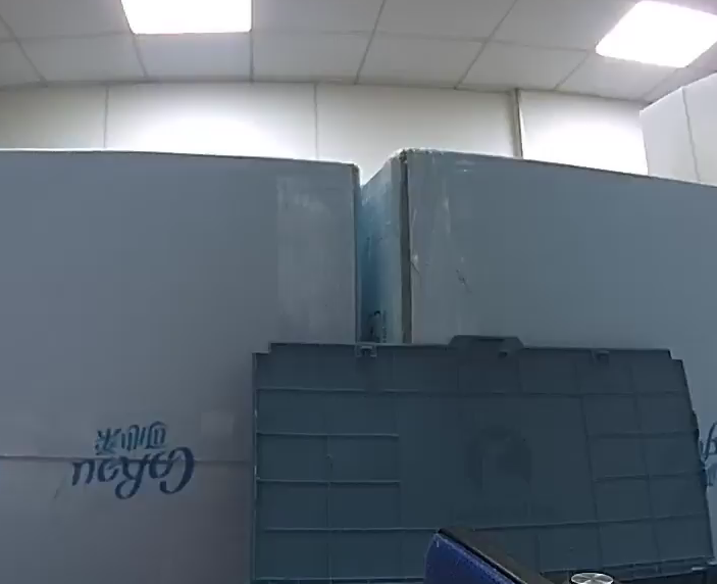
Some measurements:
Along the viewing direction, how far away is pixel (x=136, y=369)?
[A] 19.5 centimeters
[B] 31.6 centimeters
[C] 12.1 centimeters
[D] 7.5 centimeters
[B]
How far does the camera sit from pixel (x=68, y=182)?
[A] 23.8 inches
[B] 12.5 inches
[B]
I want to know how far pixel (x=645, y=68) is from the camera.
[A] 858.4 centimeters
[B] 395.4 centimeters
[B]
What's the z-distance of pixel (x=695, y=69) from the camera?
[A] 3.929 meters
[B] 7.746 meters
[A]
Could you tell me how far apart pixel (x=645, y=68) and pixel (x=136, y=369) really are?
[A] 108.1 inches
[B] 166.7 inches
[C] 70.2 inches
[B]
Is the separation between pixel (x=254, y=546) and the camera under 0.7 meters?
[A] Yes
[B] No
[A]
